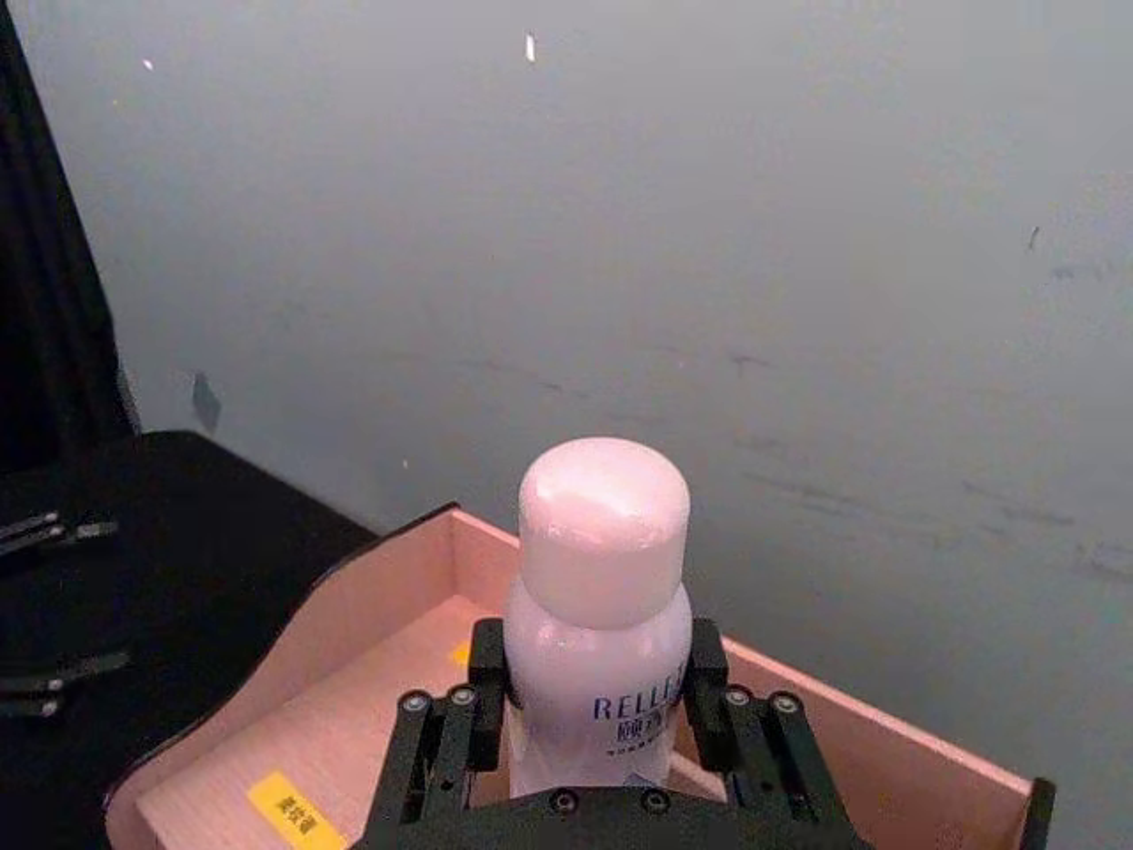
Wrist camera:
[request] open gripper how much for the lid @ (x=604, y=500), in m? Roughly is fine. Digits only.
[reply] 0.03
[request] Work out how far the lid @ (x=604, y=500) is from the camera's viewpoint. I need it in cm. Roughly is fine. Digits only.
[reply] 13
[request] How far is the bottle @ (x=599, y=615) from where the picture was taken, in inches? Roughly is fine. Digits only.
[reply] 5
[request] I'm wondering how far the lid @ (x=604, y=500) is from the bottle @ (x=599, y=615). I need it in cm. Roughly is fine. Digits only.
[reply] 2
